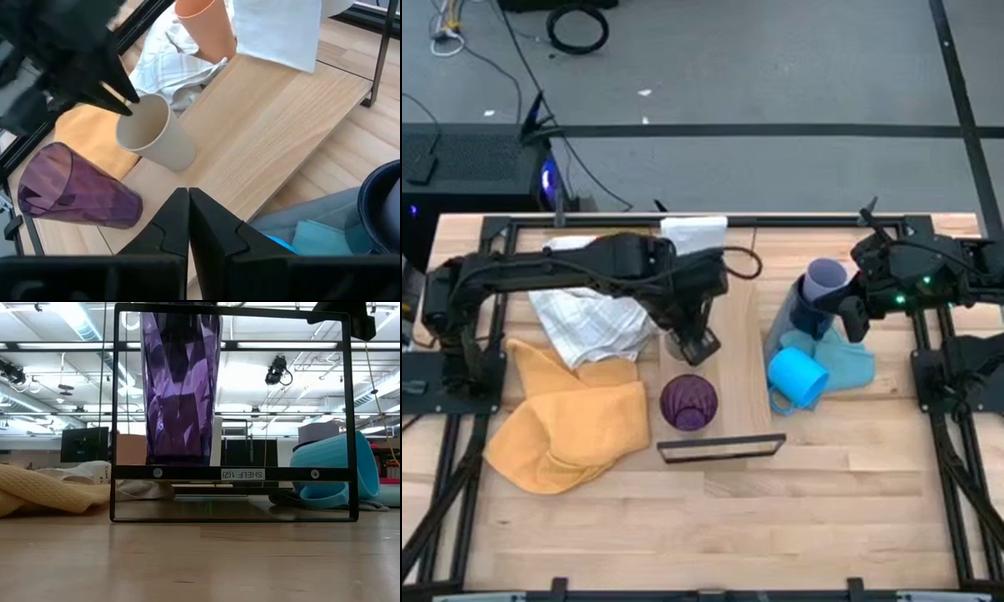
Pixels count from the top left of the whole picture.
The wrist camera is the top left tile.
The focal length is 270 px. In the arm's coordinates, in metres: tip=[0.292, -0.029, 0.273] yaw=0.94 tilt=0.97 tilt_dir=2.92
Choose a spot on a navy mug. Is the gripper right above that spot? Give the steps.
Navy mug: pixel (382, 218)
Spot straight below the gripper: (288, 262)
Offset right in the image ≈ 0.089 m
Offset up in the image ≈ 0.025 m
Image right, in the arm's axes = (cos(yaw), sin(yaw)) = (cos(0.94), sin(0.94)) = (0.590, 0.808)
Image up, in the arm's axes = (-sin(yaw), cos(yaw)) = (-0.808, 0.590)
Move = offset right × image right + offset up × image up = 0.089 × (0.590, 0.808) + 0.025 × (-0.808, 0.590) = (0.032, 0.087) m
New position = tip + move = (0.292, -0.029) + (0.032, 0.087) = (0.324, 0.058) m
Distance to move = √(0.032² + 0.087²) = 0.093 m
Lined up (within 0.02 m)? 0.093 ≥ 0.02, so no
